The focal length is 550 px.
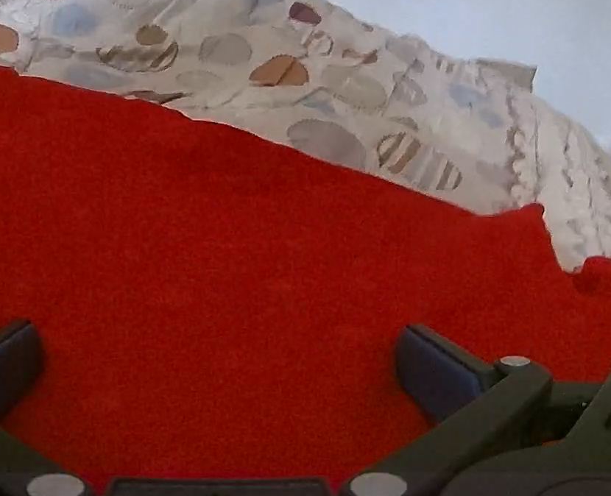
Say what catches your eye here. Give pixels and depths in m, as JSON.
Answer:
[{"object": "quilt", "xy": [94, 36], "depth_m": 0.524}]

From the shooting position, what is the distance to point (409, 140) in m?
0.486

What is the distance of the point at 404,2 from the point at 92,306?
1361 mm

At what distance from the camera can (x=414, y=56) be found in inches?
25.70

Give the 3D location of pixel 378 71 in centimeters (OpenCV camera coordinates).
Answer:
(8.3, -19.1, 57.9)

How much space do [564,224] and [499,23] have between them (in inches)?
42.61

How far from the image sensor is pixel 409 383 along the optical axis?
5.29 inches

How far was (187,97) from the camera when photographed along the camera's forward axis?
0.442 metres

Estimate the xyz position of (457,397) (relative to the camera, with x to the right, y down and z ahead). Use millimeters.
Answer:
(32, 31, 108)

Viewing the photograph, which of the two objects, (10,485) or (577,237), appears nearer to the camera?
(10,485)

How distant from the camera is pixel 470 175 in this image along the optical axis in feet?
1.535

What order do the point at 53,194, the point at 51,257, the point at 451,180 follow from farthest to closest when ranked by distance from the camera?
the point at 451,180, the point at 53,194, the point at 51,257

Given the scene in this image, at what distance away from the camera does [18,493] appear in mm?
53

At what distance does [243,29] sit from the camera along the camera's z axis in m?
0.571

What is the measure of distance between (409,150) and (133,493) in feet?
1.441

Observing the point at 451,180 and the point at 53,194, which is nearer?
the point at 53,194

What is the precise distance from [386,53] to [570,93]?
96.2 cm

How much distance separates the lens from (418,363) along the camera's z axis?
0.130 metres
